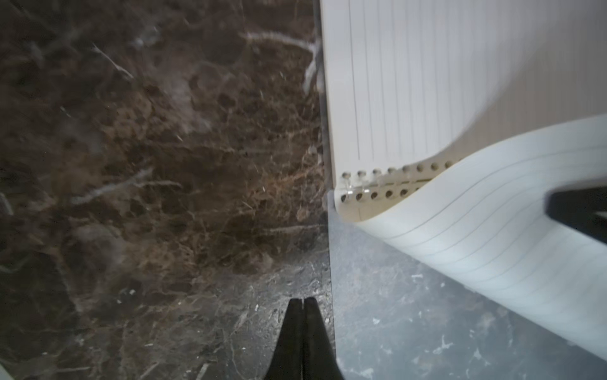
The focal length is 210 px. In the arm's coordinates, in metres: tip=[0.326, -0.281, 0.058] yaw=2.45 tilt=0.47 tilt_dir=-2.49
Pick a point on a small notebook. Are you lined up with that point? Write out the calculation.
Small notebook: at (466, 87)
Going straight down, the gripper lands at: (294, 273)
Offset right in the image ≈ 0.113 m
Offset up in the image ≈ 0.110 m
Image right, in the arm's axes = (cos(yaw), sin(yaw)) = (cos(2.45), sin(2.45)) = (-0.770, 0.638)
Image up, in the arm's axes = (-sin(yaw), cos(yaw)) = (-0.638, -0.770)
Move = offset right · image right + offset up · image up = 0.113 · (-0.770, 0.638) + 0.110 · (-0.638, -0.770) = (-0.157, -0.013) m
Target = tip + move = (0.326, -0.281) + (-0.157, -0.013) = (0.169, -0.294) m
Distance to move = √((-0.157)² + (-0.013)²) = 0.158 m
Lined up (within 0.02 m)? 0.158 ≥ 0.02, so no
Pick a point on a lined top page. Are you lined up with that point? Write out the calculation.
Lined top page: at (437, 69)
Going straight down, the gripper lands at: (294, 273)
Offset right in the image ≈ 0.092 m
Offset up in the image ≈ 0.121 m
Image right, in the arm's axes = (cos(yaw), sin(yaw)) = (cos(2.45), sin(2.45)) = (-0.770, 0.638)
Image up, in the arm's axes = (-sin(yaw), cos(yaw)) = (-0.638, -0.770)
Move = offset right · image right + offset up · image up = 0.092 · (-0.770, 0.638) + 0.121 · (-0.638, -0.770) = (-0.148, -0.034) m
Target = tip + move = (0.326, -0.281) + (-0.148, -0.034) = (0.178, -0.315) m
Distance to move = √((-0.148)² + (-0.034)²) = 0.152 m
Lined up (within 0.02 m)? 0.152 ≥ 0.02, so no
